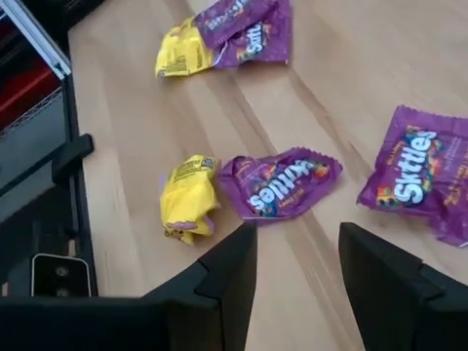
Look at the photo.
Input: Can you tell me whether the purple packet at (x=449, y=156) is within 20 centimetres of the gripper's fingertips in a straight line?
Output: Yep.
Input: Measured against the small yellow packet at (x=187, y=195), does the purple packet at (x=449, y=156) sit left or right in the frame?
Output: right
